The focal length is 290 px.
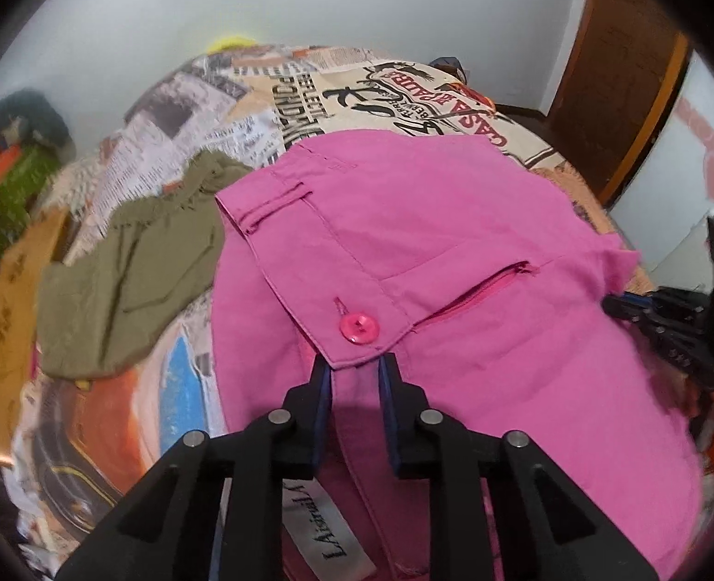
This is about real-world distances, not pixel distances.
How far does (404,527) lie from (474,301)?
11.4cm

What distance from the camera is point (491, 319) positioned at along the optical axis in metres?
0.14

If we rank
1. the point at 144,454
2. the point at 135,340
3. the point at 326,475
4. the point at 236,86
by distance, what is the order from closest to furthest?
the point at 326,475
the point at 144,454
the point at 135,340
the point at 236,86

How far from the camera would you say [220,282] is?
144 millimetres

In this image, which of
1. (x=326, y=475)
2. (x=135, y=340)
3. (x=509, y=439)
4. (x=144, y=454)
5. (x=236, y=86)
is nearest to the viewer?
(x=509, y=439)

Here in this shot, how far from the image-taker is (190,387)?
0.377ft

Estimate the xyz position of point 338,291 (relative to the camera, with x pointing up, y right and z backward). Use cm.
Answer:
(0.0, -0.9, -13.5)

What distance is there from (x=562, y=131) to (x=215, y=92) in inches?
87.13

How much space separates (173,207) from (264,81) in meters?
0.27

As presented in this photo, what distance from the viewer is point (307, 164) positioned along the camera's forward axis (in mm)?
185

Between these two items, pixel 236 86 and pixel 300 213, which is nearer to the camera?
pixel 300 213

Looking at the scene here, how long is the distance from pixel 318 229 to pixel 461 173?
0.436 ft

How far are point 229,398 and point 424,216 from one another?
144 millimetres

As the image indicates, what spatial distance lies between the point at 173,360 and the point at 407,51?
1592 mm

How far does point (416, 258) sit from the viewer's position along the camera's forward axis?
14.8 cm

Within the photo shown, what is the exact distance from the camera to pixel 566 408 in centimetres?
11.5

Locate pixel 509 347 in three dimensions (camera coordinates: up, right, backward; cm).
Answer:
(-3.0, 8.0, -13.2)

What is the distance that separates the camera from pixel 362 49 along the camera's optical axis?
426mm

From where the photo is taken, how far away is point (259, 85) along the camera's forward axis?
1.149 feet

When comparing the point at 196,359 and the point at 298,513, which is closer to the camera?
the point at 298,513

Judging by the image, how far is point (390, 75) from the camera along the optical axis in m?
0.38

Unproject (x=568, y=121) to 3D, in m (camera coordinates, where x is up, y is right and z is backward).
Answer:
(1.206, 1.512, -1.334)

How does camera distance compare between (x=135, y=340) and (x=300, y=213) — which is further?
(x=135, y=340)
